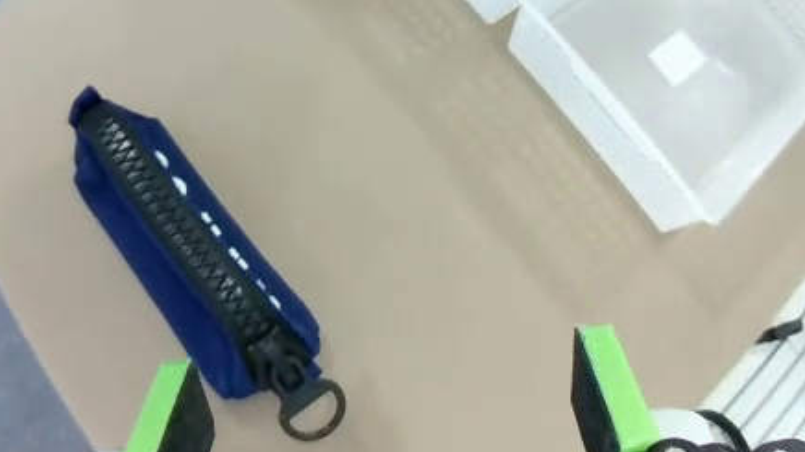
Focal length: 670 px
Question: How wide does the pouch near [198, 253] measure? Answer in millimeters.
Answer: 78 millimeters.

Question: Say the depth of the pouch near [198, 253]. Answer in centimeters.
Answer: 36.2 centimeters.

